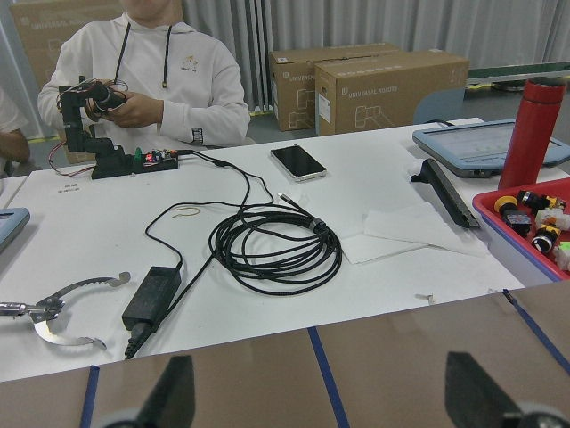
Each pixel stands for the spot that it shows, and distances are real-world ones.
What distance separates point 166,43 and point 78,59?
0.880 feet

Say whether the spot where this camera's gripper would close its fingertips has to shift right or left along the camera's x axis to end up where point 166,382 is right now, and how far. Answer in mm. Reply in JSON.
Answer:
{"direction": "left", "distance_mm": 48}

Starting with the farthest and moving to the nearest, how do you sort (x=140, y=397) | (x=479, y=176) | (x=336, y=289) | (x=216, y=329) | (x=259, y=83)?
(x=259, y=83) > (x=479, y=176) > (x=336, y=289) > (x=216, y=329) > (x=140, y=397)

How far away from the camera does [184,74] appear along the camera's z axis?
1.253m

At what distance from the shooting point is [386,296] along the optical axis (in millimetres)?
607

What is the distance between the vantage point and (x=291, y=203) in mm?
811

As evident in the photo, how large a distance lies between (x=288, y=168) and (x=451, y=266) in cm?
41.8

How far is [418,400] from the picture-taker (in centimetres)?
39.3

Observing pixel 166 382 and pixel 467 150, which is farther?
pixel 467 150

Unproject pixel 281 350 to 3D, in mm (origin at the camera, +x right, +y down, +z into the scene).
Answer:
(-5, 147, 447)

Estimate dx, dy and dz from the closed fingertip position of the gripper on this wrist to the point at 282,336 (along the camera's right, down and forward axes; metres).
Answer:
(-0.016, 0.079, 0.302)

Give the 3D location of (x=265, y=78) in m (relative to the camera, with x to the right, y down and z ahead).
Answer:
(-0.159, -1.025, 3.127)

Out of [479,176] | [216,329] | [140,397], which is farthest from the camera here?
[479,176]

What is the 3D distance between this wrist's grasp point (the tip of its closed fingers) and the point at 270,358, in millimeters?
297

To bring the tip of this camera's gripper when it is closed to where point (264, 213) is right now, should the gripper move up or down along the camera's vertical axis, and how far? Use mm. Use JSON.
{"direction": "up", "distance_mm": 58}

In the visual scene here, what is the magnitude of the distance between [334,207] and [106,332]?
0.451 meters

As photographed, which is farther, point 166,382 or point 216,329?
point 216,329

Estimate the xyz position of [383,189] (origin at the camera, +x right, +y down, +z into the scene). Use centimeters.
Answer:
(19.8, -5.0, 85.2)

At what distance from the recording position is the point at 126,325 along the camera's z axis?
0.567m

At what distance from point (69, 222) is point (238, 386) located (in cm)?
56.6

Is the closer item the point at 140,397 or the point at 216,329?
the point at 140,397

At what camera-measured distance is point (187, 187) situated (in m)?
0.902

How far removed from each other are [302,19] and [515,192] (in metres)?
2.602

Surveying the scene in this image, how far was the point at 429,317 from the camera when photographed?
1.554 ft

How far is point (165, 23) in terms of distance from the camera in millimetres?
1247

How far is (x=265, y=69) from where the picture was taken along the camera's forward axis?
309.5cm

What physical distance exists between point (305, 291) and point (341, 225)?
0.181 m
